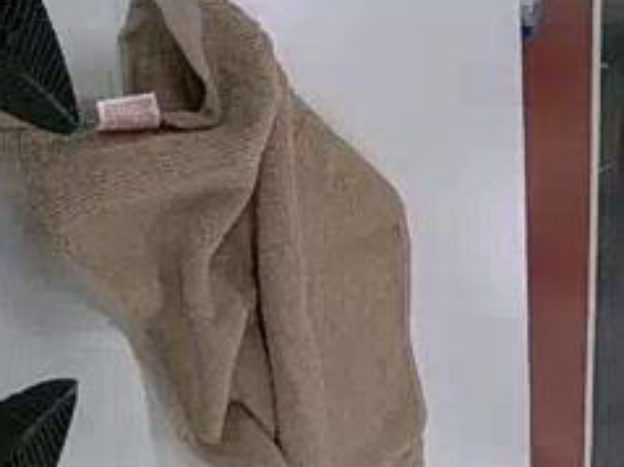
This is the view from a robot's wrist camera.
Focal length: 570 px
Question: Would you say pixel 612,108 or the label at 129,110 is farther from the camera?
Answer: Pixel 612,108.

Question: Please tell me the depth of pixel 372,16 as seen from the camera.
Answer: 38.9 cm.

Question: nearer the camera? pixel 150,395 or pixel 358,309
Answer: Pixel 150,395.

Question: is pixel 437,103 more distant from the lens than pixel 165,392
(Y/N)
Answer: Y.

Question: Work out how far pixel 147,217 is from the camera's viewpoint.
Answer: 27.0 cm.

Question: how far between pixel 437,103 and the label at 129,110
Answer: 27.0 cm.

